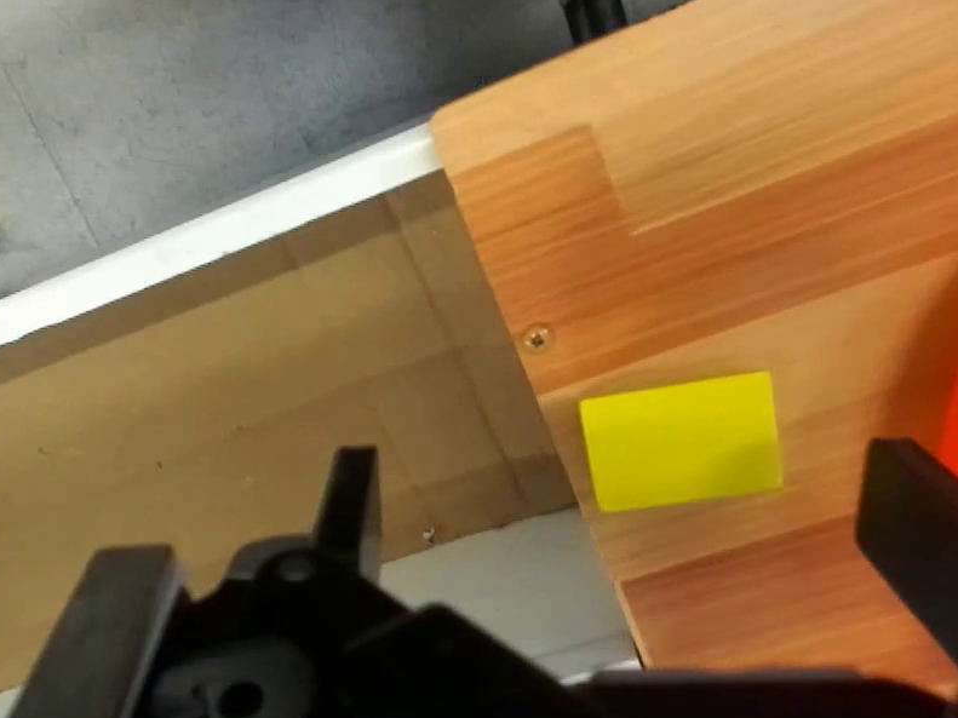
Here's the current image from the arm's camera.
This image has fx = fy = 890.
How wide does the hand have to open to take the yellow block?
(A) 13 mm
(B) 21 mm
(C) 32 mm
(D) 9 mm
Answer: C
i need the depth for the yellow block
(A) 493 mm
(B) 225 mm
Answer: B
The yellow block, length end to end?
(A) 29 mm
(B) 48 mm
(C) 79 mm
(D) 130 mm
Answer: B
